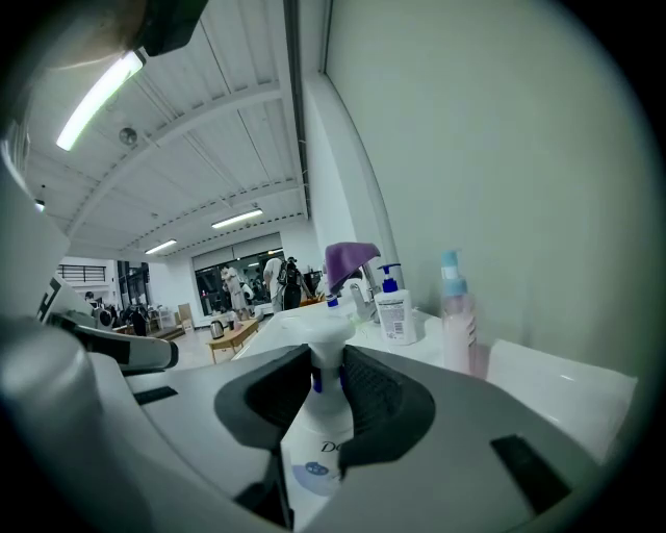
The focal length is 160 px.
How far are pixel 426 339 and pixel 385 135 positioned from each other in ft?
2.491

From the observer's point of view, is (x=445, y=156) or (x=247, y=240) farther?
(x=247, y=240)

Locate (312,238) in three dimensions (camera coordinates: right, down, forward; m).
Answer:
(-0.446, -0.719, 3.831)

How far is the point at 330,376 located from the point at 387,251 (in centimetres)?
71.7

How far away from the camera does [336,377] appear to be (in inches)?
3.86

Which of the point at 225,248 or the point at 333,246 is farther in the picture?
the point at 225,248

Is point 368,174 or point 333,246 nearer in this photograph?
point 333,246

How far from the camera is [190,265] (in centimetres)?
324.8

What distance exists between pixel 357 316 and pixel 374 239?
0.404m

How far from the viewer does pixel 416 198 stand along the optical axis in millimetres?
508

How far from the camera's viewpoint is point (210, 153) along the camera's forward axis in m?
1.457

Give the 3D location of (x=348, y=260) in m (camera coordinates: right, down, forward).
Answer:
(0.049, -0.021, 0.444)

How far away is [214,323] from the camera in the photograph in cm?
170.9

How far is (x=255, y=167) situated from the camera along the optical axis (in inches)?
84.83

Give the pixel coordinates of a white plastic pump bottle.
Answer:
(311,442)

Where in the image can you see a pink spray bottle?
(456, 319)

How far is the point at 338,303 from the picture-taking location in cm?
84.8

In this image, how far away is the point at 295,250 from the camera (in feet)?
12.427

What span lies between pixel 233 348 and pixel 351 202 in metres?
2.015
